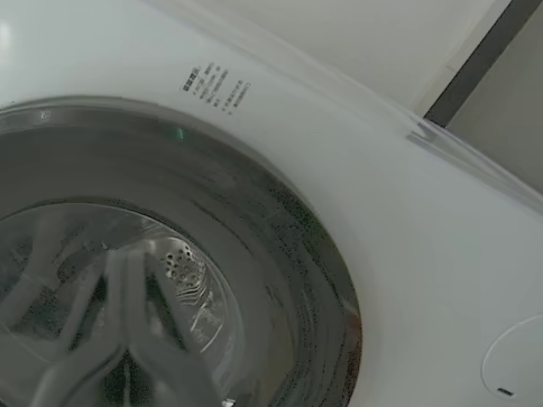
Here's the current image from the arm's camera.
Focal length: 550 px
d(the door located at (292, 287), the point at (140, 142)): 18 centimetres.
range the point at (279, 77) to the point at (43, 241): 26 centimetres.
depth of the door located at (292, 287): 49 centimetres.
